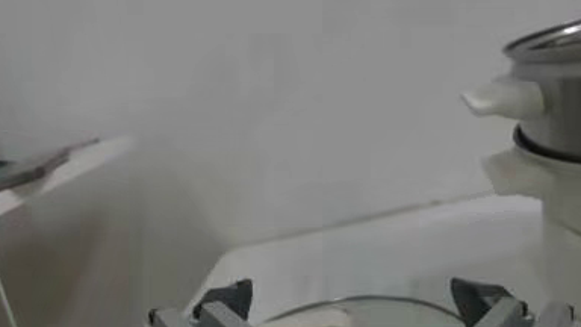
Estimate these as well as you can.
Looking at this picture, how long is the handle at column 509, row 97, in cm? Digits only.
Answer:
5.7
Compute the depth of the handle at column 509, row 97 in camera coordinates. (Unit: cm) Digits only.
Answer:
33.9
